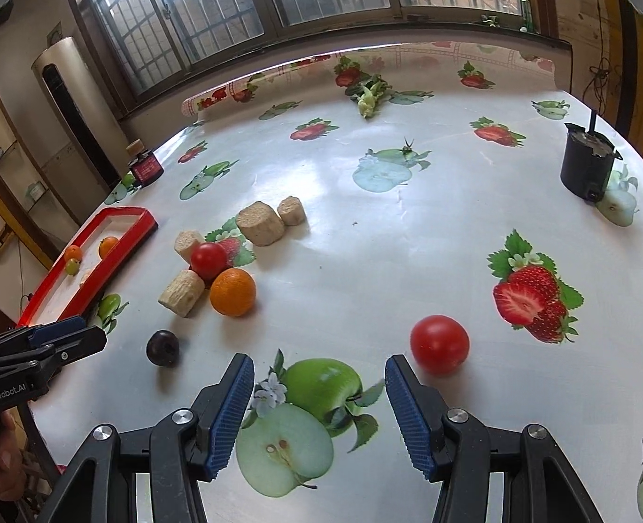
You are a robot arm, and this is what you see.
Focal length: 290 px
Estimate the distance from the camera to the spot at x=169, y=362. Report lengths in inches. Number only. 7.4
Estimate the distance from the camera to the spot at x=336, y=420. Report lengths in inches. Number only. 5.6
Estimate the distance from the camera to the spot at x=236, y=426. Report lengths in inches. Number only. 3.3
